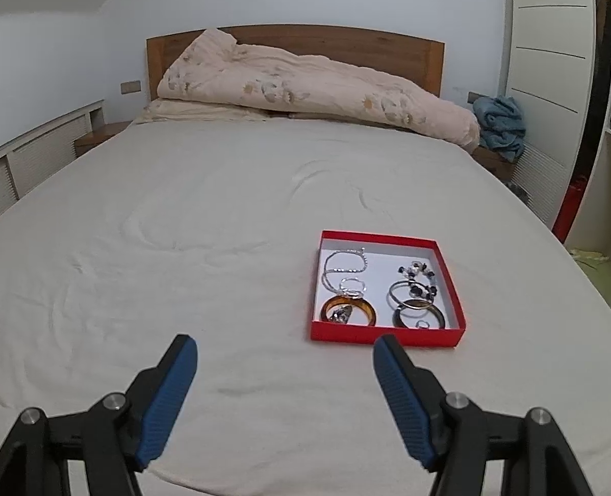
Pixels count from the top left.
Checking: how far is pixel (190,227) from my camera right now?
57.3 centimetres
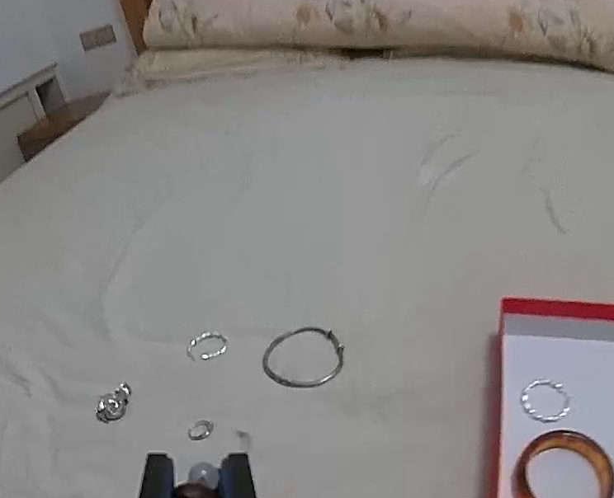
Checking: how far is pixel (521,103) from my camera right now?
89.6 centimetres
